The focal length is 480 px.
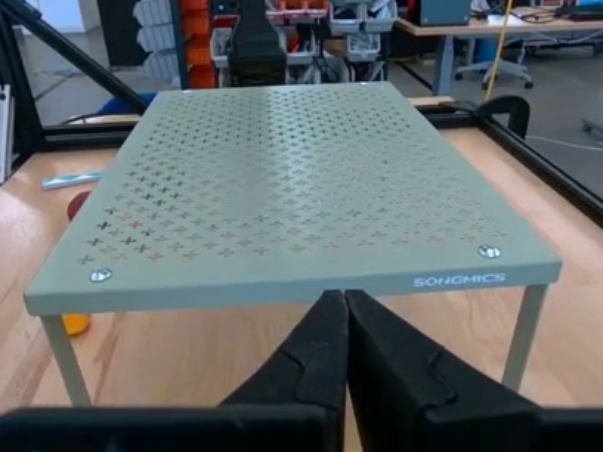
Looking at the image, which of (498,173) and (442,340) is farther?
(498,173)

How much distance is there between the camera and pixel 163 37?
2594 millimetres

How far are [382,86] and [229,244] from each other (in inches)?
11.30

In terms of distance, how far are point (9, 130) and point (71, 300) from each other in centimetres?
61.3

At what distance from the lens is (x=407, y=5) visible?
7.564ft

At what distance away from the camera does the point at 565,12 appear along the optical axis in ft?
7.686

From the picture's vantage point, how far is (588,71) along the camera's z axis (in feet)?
14.417

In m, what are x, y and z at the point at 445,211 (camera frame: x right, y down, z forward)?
(0.073, -0.007, 0.242)

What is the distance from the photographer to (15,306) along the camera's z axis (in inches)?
16.64

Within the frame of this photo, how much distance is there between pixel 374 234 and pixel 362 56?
2.178 meters

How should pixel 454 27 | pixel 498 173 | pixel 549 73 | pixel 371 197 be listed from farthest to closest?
pixel 549 73 → pixel 454 27 → pixel 498 173 → pixel 371 197

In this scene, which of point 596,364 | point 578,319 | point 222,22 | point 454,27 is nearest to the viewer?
point 596,364

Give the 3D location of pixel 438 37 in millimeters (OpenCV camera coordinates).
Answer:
(709, -978, 2475)

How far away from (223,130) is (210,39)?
2.379m

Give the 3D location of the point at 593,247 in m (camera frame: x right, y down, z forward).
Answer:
(0.295, 0.022, 0.483)

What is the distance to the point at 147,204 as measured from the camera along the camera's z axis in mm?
258

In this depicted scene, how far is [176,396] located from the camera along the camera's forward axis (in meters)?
0.339

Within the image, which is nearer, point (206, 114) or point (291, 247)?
point (291, 247)

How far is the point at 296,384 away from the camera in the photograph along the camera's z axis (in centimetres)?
6.3

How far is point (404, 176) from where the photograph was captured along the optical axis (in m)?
0.280

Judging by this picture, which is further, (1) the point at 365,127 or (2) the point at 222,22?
(2) the point at 222,22

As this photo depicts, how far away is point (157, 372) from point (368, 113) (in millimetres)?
261

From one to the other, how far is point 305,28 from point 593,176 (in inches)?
67.68
